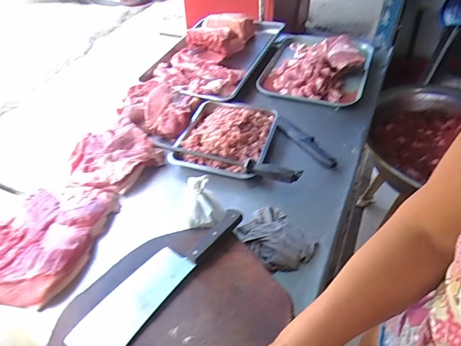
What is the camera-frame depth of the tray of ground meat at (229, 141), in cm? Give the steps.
Opposite edges: (179, 135), (266, 154)
Actual size across the line of sight ≈ 25.8 cm
Apparent size = sqrt((266 - 179)^2 + (154 - 135)^2) = 89 px
Focal length ≈ 330 px
Distance = focal length * actual size / apparent size = 330 * 25.8 / 89 = 95.7 cm
